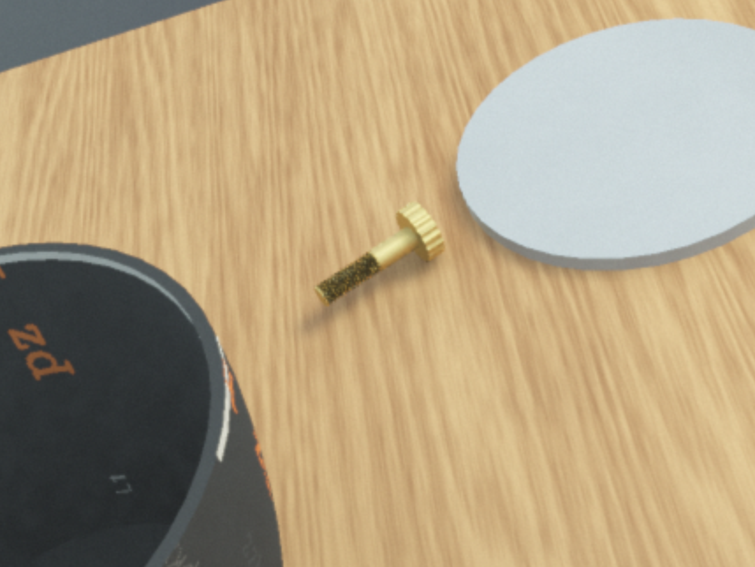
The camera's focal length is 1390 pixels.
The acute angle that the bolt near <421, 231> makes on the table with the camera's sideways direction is 32 deg.
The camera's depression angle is 41 deg.
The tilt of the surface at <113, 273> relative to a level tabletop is 88 deg.
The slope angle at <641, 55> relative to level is 0 deg.
